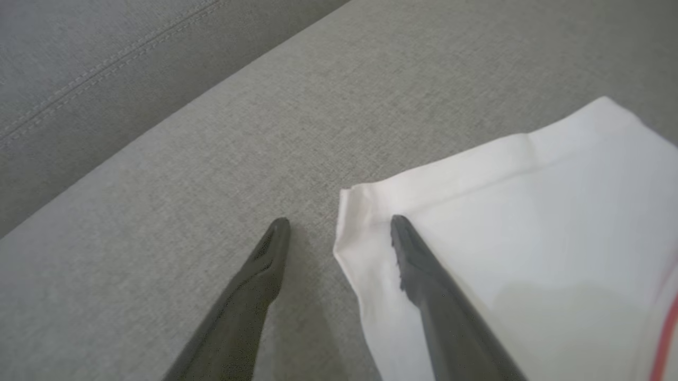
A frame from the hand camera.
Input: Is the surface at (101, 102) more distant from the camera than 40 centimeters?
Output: No
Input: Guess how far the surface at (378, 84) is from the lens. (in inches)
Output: The surface at (378, 84) sits about 5.2 inches away.
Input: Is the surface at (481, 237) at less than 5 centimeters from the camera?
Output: No
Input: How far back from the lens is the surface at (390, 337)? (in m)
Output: 0.082 meters.
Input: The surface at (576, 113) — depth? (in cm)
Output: Its depth is about 11.2 centimeters.
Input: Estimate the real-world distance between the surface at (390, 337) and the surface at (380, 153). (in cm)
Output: Estimated: 7.2 centimeters.
